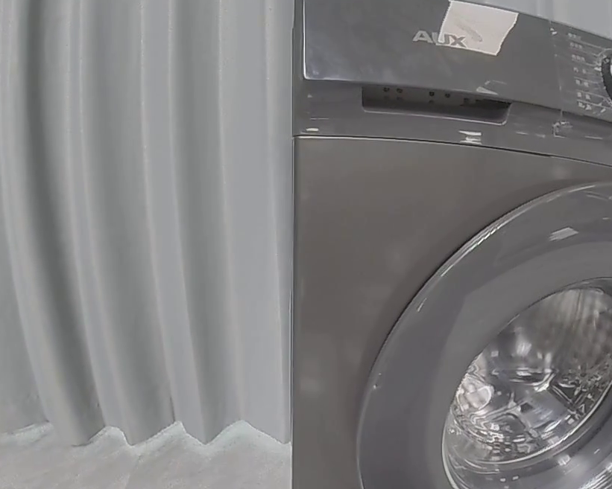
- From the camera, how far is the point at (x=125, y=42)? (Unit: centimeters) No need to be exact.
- I'd say 77 centimeters.
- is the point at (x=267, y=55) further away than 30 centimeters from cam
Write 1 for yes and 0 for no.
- 1
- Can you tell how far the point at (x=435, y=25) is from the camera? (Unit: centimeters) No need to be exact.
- It's about 28 centimeters away.
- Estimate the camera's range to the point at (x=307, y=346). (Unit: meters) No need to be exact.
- 0.33 meters from the camera.
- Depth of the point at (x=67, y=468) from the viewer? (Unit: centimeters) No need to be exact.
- 78 centimeters from the camera.
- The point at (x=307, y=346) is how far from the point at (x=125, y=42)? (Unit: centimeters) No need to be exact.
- About 80 centimeters, straight-line.
